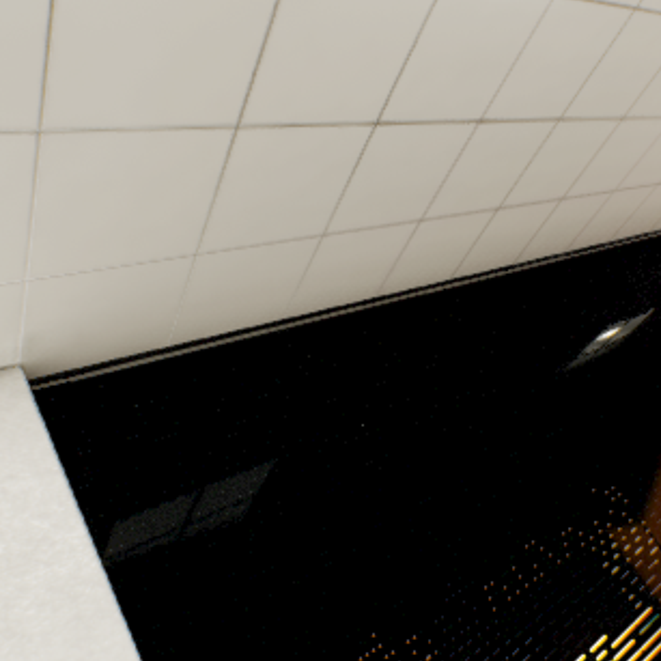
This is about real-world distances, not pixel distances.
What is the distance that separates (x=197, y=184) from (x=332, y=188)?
1.70 feet

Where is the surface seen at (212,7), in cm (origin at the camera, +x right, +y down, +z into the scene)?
(-26, -73, 155)

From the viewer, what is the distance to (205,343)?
2.70 m

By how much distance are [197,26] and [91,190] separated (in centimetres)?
51

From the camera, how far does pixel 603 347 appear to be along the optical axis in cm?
367

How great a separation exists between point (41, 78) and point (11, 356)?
977mm

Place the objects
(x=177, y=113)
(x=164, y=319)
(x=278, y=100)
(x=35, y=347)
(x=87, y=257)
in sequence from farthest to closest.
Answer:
1. (x=164, y=319)
2. (x=35, y=347)
3. (x=87, y=257)
4. (x=278, y=100)
5. (x=177, y=113)

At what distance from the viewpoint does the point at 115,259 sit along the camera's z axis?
206cm

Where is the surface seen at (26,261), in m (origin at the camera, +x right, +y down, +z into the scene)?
(-0.79, -0.19, 1.90)

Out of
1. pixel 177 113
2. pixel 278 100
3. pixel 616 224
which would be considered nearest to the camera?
pixel 177 113

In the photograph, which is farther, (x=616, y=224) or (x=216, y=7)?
(x=616, y=224)

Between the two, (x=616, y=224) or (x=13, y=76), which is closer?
(x=13, y=76)

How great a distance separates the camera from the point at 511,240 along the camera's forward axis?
344 cm

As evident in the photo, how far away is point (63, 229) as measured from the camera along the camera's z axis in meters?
1.87

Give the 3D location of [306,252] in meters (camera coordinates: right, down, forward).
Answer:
(-0.07, -0.29, 2.56)

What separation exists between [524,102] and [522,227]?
3.22 ft

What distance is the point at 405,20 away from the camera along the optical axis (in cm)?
187

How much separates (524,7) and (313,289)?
51.3 inches

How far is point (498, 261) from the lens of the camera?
357 cm

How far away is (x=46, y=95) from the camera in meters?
1.53

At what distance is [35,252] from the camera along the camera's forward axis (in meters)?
1.89

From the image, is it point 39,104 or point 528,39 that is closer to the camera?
point 39,104

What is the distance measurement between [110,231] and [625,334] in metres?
3.00
